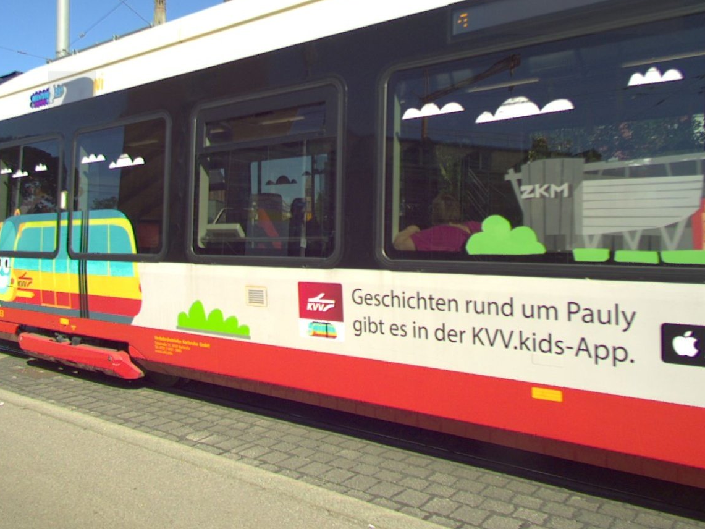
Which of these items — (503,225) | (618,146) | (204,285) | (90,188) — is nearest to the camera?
(618,146)

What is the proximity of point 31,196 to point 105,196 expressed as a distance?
1790 millimetres

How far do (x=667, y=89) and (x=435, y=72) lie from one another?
6.43 ft

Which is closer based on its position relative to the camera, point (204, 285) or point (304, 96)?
point (304, 96)

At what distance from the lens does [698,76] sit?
15.9 ft

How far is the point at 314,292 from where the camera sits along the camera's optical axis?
416 cm

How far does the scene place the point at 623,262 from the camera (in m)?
3.12

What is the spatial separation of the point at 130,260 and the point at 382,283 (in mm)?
2605

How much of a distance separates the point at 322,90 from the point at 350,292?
136 cm

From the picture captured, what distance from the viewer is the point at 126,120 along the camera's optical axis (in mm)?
5271

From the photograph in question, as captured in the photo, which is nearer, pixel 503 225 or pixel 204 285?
pixel 503 225

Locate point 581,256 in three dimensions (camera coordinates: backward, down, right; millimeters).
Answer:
(-3212, -46, 1129)

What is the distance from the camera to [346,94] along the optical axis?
13.4ft

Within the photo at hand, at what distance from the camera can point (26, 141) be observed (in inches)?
249

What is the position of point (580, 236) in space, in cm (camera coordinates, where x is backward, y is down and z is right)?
(-326, -14, 115)

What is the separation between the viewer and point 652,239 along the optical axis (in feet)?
10.2

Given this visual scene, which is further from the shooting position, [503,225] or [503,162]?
[503,225]

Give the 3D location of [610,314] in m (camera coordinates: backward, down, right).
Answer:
(-3.18, 0.23, 1.24)

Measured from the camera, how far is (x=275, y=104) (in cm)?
435

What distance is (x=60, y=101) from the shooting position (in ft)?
19.5

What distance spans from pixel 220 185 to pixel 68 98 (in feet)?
8.02

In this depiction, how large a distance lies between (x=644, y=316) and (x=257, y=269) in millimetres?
2472

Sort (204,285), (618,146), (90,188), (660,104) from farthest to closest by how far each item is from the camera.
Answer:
(90,188) > (660,104) > (204,285) > (618,146)
